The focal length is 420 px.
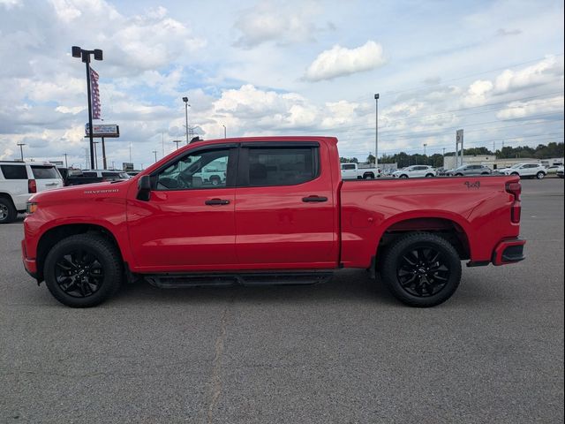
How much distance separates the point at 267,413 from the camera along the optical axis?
9.02 feet

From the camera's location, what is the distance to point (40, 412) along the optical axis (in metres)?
2.79

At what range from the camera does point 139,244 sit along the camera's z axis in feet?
15.1

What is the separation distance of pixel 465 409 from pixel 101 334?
3.24 metres

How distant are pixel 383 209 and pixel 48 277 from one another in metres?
3.81

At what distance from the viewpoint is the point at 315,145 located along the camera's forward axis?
4.82 metres

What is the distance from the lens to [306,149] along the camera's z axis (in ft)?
15.7

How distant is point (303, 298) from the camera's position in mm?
5098

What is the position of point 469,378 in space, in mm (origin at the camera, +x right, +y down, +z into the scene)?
(1398, 1246, 3127)

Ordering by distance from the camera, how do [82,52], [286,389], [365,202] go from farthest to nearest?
[82,52] > [365,202] > [286,389]

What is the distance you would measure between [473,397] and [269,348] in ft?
5.40

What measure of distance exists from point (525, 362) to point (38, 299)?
207 inches

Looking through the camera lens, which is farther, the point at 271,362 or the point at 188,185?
the point at 188,185

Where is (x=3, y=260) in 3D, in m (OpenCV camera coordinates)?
(-4.95, 0.85, 7.41)

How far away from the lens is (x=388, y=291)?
4980mm

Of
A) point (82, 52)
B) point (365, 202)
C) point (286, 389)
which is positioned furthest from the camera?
point (82, 52)

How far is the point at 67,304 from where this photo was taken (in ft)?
15.6

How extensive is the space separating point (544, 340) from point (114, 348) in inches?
151

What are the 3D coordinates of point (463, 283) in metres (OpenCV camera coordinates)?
(2.45, 0.97, 5.64)

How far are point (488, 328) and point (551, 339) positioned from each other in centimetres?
56

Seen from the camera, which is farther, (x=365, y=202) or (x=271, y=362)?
(x=365, y=202)

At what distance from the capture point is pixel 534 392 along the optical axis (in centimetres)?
289

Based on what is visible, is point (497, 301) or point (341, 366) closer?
point (341, 366)
